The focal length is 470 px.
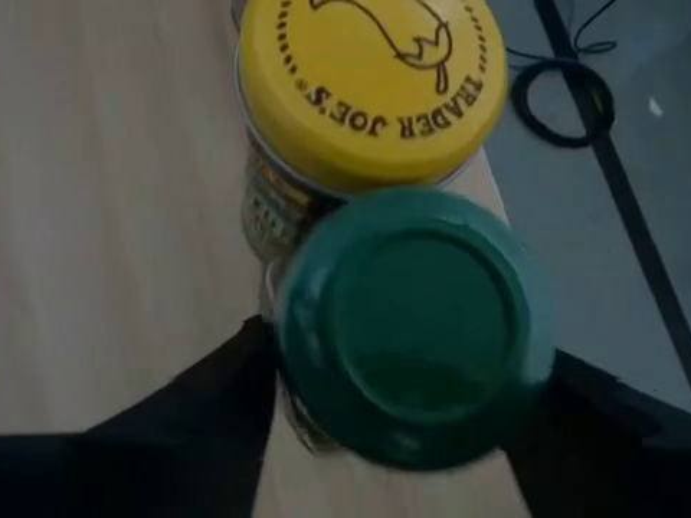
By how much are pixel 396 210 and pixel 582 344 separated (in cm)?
130.4

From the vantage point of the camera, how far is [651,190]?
1.361 metres

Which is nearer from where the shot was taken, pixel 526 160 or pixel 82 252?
pixel 82 252

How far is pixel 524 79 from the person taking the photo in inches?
53.30

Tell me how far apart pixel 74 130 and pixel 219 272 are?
76mm

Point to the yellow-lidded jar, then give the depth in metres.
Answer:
(366,87), 0.077 metres

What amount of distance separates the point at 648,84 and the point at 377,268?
68.34 inches

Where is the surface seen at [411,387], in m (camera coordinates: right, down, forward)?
(0.010, 0.020, 0.072)

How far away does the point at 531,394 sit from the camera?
7.4 centimetres

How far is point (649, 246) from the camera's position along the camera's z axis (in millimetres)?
1318

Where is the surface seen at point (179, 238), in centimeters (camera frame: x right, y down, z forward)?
(-6.1, -0.8, 16.9)

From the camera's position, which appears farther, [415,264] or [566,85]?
[566,85]

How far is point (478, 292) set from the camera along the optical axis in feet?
0.245

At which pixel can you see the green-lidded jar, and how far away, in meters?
(406, 324), 0.074 meters

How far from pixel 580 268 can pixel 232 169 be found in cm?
127.2

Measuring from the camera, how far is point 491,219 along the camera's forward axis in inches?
3.09

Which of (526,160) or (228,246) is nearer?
(228,246)

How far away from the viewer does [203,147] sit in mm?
178

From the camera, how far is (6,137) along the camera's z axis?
166 mm
